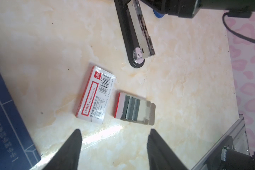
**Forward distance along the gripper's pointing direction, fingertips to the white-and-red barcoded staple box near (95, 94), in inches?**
around 2.8 in

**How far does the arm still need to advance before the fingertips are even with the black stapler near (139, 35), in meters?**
around 0.137 m

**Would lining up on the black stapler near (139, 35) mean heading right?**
yes

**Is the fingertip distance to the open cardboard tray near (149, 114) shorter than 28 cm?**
yes

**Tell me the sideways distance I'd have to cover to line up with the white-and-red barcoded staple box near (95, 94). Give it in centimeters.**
left 2.4 cm

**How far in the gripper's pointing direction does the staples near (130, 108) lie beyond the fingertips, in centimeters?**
around 8.6 cm

